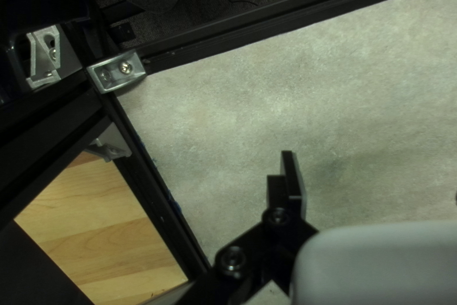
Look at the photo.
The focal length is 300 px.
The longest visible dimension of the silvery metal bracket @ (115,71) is 1.4in.
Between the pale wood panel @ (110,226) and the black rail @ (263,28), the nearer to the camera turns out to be the black rail.
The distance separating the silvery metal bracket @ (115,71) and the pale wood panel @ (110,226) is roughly 6.4in.
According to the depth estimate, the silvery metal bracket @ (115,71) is 8.4in from the camera.
